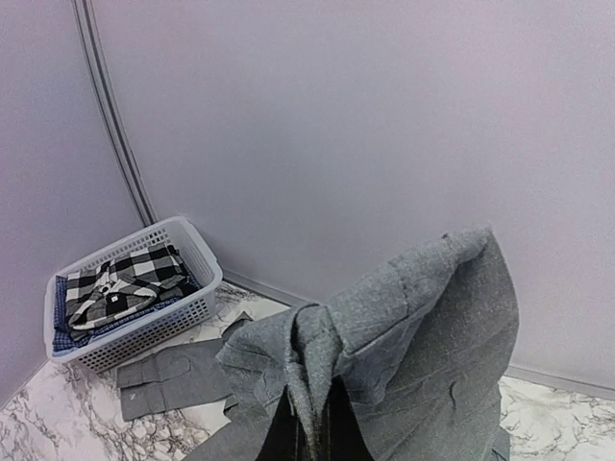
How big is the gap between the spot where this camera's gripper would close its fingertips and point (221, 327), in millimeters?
522

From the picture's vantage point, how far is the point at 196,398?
460 millimetres

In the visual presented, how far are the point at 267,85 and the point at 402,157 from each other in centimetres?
19.5

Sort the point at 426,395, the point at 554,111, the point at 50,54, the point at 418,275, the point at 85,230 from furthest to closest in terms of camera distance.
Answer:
the point at 85,230, the point at 50,54, the point at 554,111, the point at 426,395, the point at 418,275

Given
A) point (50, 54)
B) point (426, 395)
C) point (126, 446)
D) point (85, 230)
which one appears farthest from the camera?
point (85, 230)

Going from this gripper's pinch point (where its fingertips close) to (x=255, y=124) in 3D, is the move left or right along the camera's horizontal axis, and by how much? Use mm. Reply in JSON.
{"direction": "left", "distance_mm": 64}

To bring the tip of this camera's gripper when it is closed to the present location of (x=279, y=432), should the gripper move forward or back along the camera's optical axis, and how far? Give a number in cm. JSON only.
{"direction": "back", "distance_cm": 2.8}

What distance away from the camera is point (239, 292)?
2.122ft

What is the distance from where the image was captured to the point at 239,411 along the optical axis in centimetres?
43.6

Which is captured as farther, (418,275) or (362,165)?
(362,165)

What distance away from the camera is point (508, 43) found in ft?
0.772

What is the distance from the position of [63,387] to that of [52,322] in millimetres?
132

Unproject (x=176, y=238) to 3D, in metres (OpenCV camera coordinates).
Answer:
(-0.268, 0.023, 0.686)

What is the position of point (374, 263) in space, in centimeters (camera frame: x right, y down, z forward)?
(11.0, 5.2, 48.0)

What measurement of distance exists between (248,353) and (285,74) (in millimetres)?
359

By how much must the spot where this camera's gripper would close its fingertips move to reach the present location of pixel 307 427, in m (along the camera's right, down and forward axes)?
(0.001, -0.002, -0.021)

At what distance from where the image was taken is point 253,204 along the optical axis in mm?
547

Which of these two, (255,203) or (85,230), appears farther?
(85,230)

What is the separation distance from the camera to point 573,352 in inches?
14.30

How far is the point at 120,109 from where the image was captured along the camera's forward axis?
1.978 ft

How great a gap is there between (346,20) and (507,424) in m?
0.575

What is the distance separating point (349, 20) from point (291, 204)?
27.8 centimetres

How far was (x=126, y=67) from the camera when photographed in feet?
1.710

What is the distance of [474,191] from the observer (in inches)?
13.44

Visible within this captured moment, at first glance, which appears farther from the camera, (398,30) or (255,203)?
(255,203)

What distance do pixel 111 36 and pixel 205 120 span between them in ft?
0.941

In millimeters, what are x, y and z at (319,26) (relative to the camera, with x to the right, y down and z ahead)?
(22, -226, 324)
